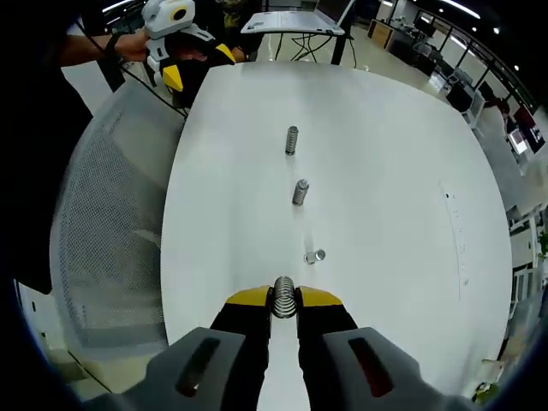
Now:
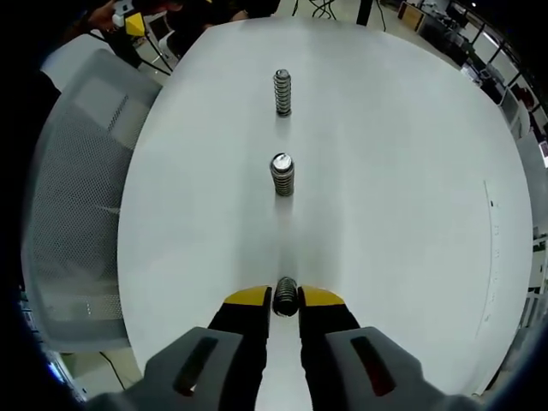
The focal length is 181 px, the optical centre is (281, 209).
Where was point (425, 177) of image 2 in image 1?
[385, 186]
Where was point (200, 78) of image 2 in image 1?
[220, 121]
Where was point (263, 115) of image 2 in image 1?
[276, 154]
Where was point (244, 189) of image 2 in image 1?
[272, 203]
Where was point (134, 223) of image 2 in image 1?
[181, 233]
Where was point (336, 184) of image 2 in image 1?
[328, 196]
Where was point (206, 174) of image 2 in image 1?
[244, 195]
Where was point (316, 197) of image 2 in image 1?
[317, 205]
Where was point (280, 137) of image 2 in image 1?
[289, 169]
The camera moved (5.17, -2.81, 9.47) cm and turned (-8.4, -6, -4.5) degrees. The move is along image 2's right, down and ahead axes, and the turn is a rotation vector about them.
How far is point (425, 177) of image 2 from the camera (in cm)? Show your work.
Same point in image 1: (385, 186)
Lens distortion: too large to triangulate
Depth ≈ 16.2 cm
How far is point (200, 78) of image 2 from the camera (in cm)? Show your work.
Same point in image 1: (220, 121)
Lens distortion: too large to triangulate
Depth ≈ 20.6 cm
